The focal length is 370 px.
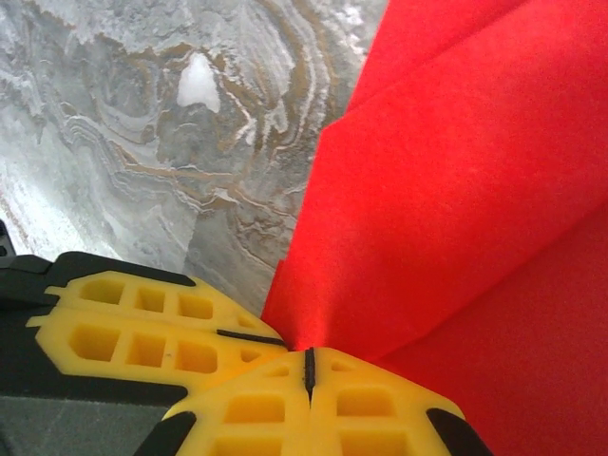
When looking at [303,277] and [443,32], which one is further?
[303,277]

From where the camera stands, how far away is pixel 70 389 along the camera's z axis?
7.2 cm

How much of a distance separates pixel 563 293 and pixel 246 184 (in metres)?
0.085

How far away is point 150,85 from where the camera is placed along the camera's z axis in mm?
136

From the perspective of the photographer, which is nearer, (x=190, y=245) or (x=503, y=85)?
(x=503, y=85)

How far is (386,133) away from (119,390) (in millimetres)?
79

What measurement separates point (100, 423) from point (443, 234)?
3.11 inches

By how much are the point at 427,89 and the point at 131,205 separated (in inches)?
5.01

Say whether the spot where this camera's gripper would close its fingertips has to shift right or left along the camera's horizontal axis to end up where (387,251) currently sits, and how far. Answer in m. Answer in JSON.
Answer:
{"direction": "right", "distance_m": 0.018}

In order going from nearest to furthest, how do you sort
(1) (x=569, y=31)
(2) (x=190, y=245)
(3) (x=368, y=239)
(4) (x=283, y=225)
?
(1) (x=569, y=31) < (3) (x=368, y=239) < (4) (x=283, y=225) < (2) (x=190, y=245)

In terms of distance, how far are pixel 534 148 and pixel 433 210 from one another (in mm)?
21

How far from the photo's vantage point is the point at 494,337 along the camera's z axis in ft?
0.249

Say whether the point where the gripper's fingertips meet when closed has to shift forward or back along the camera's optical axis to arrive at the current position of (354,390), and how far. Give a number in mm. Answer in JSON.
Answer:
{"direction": "back", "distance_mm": 22}

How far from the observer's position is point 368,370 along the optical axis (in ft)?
0.253

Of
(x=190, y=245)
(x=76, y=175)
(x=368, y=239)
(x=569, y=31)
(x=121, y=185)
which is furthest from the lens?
(x=76, y=175)

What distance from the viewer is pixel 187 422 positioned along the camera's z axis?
2.40 inches

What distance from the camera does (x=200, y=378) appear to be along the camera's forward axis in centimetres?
8.6

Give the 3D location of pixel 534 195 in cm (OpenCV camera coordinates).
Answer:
(4.1, -0.6, 6.5)

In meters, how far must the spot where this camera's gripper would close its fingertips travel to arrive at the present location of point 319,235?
0.034

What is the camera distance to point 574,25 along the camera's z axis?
0.200 ft

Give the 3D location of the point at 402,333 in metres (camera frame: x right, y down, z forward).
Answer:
(0.023, 0.025, 0.087)

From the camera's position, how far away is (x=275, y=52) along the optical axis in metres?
0.102

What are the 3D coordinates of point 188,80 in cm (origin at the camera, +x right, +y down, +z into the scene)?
(-3.9, -5.0, 12.3)

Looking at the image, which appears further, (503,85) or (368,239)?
(368,239)

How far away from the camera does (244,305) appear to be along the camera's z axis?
0.124 metres

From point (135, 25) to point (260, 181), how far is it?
0.082m

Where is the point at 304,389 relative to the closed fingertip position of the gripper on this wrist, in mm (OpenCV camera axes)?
(-1, -5, -23)
